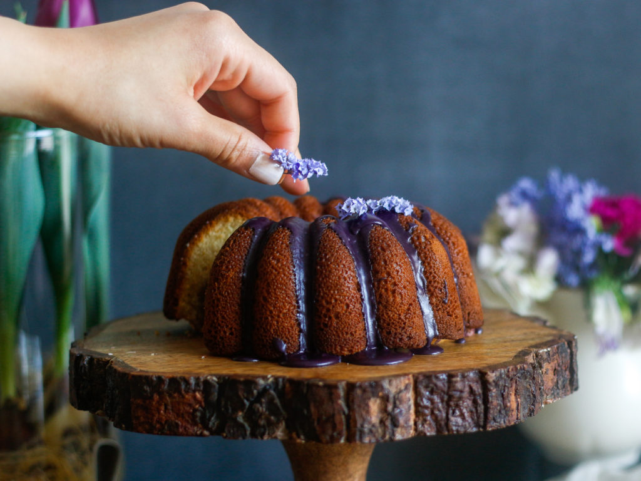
Range to the purple flower sprig held in fingers at 298,165?
Answer:
677mm
Range to the tree slice wood slab?
Answer:
569mm
Range to the golden brown cake at 321,281?
Answer:
635mm
Range to point 78,252?
Answer:
867mm
Range to point 16,366?
Answer:
818mm
Range to point 628,266?
Answer:
877mm
Say how far the golden brown cake at 321,281 is from point 563,230.
Answer:
335mm
Please estimate how far the tree slice wood slab at 320,398 lies from the purple flower sprig held in fingers at 298,165.
Answer:
177mm
